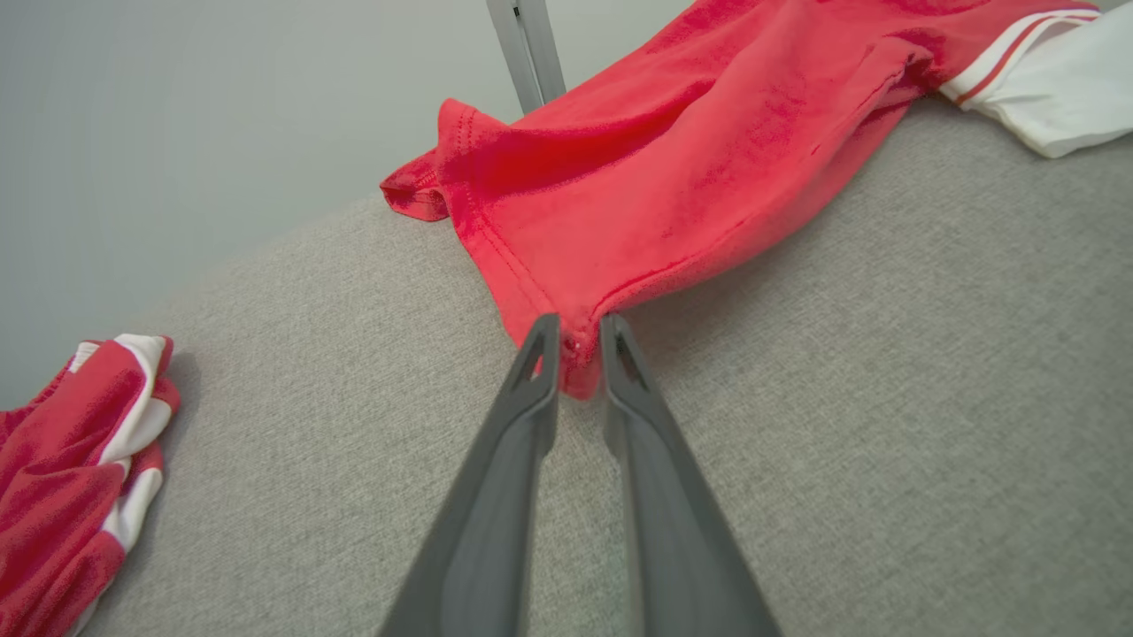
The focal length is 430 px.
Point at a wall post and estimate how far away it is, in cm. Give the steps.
Pixel: (527, 52)
Opposite edges: (504, 57), (554, 40)
Span in pixels = √((554 − 504)² + (57 − 40)²) = 53 px
Physical span ≈ 7.6 cm
Depth = focal length × physical span / span in pixels = 430 × 7.6 / 53 = 61.7 cm
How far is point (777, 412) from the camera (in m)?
0.14
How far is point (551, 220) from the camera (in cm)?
21.0
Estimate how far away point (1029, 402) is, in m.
0.12
